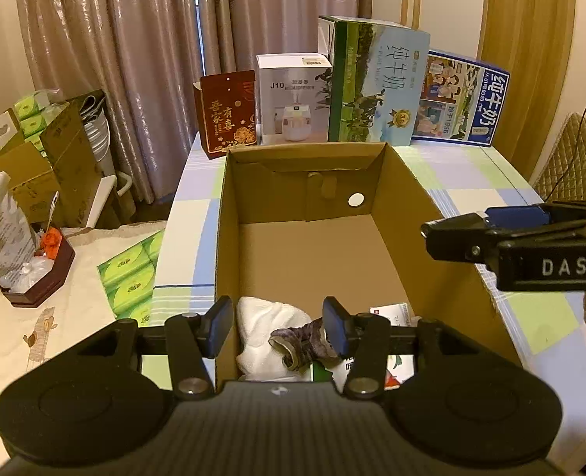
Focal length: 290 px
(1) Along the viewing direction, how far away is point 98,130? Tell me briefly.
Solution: The depth of point 98,130 is 106.1cm.
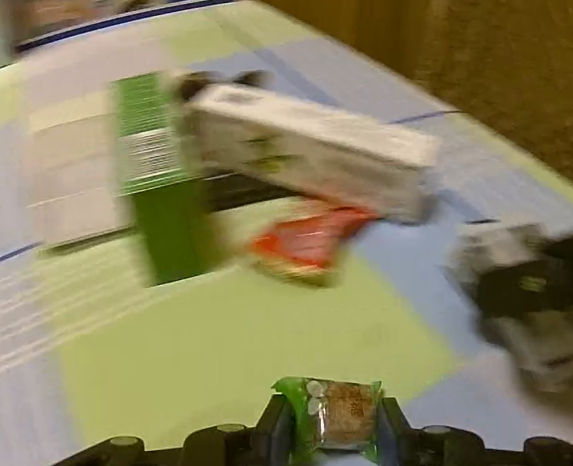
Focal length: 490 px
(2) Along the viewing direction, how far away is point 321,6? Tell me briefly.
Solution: The depth of point 321,6 is 77.2cm.
